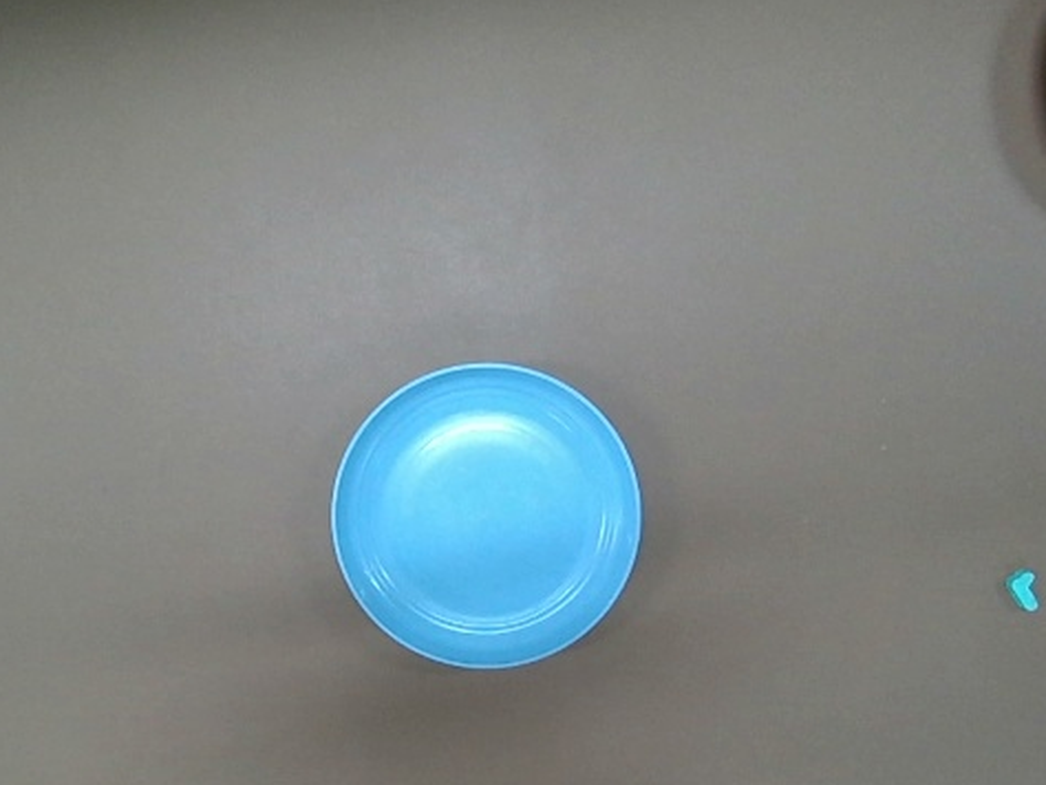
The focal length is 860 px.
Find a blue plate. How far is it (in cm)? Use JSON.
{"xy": [484, 512], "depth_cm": 56.7}
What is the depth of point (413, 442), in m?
0.562
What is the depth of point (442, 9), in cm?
53.4
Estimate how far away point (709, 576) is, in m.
0.572
